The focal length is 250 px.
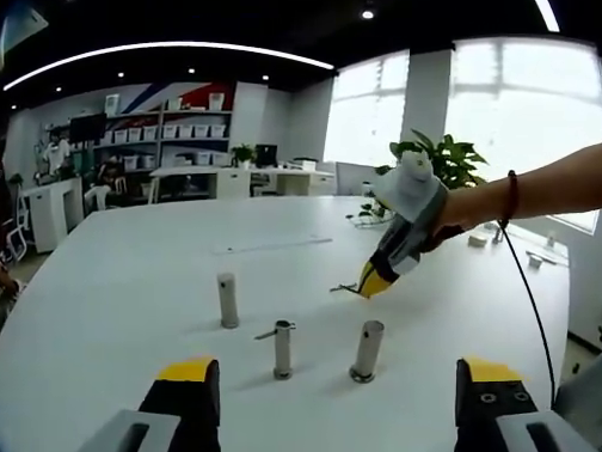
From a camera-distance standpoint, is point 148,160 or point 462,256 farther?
point 148,160

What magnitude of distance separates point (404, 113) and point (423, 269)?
3137 mm

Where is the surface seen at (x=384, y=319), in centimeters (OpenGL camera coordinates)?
(11.3, -12.8, -31.7)

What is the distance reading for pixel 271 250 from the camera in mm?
536

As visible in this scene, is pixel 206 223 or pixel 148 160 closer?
pixel 206 223

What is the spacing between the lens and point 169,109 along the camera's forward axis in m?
4.419

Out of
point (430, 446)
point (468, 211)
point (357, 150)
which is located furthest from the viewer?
point (357, 150)

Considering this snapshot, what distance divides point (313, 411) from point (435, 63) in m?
3.552

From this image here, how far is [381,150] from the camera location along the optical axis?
11.386 feet

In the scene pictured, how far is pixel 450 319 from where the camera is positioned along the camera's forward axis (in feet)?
1.027

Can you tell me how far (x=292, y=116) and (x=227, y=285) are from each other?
20.808 feet

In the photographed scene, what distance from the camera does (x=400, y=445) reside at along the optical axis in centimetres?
13.4

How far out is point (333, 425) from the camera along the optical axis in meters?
0.161

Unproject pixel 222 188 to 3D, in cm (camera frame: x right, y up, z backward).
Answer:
(-96.0, 46.9, -298.4)

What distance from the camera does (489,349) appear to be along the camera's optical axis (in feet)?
0.783

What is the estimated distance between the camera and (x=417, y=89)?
2.710 m

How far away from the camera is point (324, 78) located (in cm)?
475.3

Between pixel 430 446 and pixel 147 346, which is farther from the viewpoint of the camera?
pixel 147 346

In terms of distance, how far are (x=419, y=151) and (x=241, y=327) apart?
2.634 ft

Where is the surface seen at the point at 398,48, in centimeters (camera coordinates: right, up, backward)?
(133.3, 272.7, -292.0)

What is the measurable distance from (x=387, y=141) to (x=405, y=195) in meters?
3.489

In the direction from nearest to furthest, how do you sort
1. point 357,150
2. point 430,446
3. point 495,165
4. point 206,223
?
1. point 430,446
2. point 206,223
3. point 495,165
4. point 357,150

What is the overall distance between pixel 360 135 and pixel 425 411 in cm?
415.4
